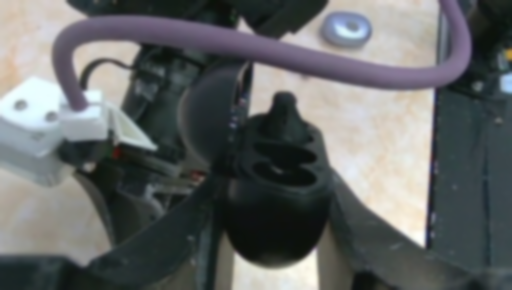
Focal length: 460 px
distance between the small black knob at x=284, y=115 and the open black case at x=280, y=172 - 2.3 cm
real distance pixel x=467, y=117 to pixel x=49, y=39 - 49.1 cm
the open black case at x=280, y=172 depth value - 11.3 cm
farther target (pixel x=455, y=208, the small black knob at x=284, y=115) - pixel x=455, y=208
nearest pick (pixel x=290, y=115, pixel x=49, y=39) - pixel x=290, y=115
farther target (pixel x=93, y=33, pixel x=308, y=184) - pixel x=93, y=33
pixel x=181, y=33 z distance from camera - 12.5 cm
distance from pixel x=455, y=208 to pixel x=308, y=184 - 41.9 cm
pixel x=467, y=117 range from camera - 55.1 cm
